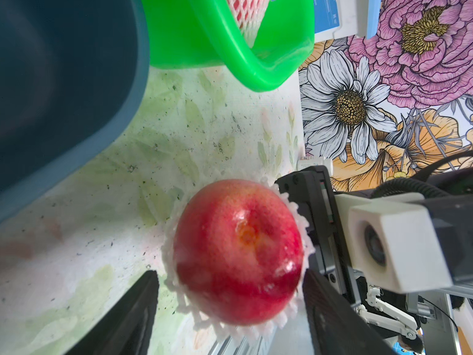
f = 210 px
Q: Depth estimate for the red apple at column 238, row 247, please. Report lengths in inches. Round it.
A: 3 inches from the camera.
